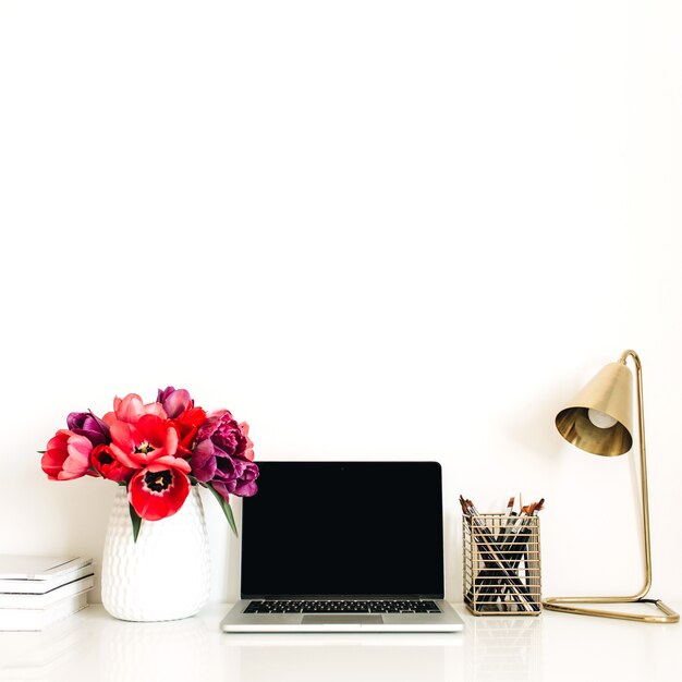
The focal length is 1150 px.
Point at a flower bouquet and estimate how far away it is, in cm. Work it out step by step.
Location: (157, 453)
Endpoints: (48, 445), (255, 464)
Size in pixels = sqrt((255 - 48)^2 + (464 - 445)^2) = 208 px
Physical size ≈ 29.4 cm
Distance = focal length * physical size / size in pixels = 1150 * 29.4 / 208 = 162.5 cm
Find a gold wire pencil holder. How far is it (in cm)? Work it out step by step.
Location: (501, 564)
Endpoints: (496, 514), (508, 614)
Size in pixels = sqrt((508 - 496)^2 + (614 - 514)^2) = 101 px
Physical size ≈ 14.9 cm
Distance = focal length * physical size / size in pixels = 1150 * 14.9 / 101 = 169.7 cm
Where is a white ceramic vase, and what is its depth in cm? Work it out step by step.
Location: (156, 563)
Endpoints: (131, 620), (193, 487)
Size in pixels = sqrt((193 - 131)^2 + (620 - 487)^2) = 147 px
Physical size ≈ 21.0 cm
Distance = focal length * physical size / size in pixels = 1150 * 21.0 / 147 = 164.3 cm
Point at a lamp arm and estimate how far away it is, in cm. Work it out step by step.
Location: (642, 475)
Endpoints: (633, 351), (646, 593)
Size in pixels = sqrt((646 - 633)^2 + (593 - 351)^2) = 242 px
Physical size ≈ 37.4 cm
Distance = focal length * physical size / size in pixels = 1150 * 37.4 / 242 = 177.7 cm
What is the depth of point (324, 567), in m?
1.74
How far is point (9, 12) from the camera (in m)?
1.92
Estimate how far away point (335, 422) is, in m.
1.82
